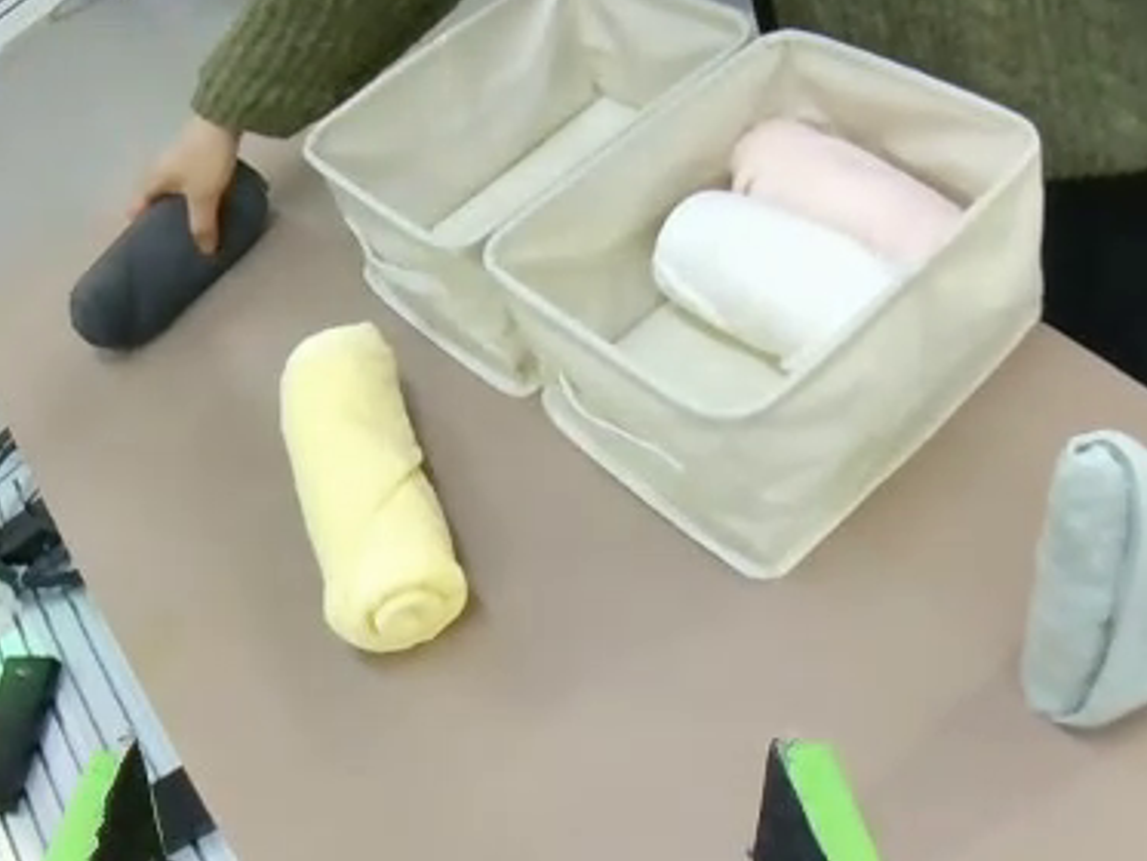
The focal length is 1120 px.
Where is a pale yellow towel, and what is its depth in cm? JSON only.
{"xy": [395, 588], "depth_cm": 62.6}
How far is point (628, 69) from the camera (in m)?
0.860
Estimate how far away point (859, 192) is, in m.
0.657
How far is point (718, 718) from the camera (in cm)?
58.3
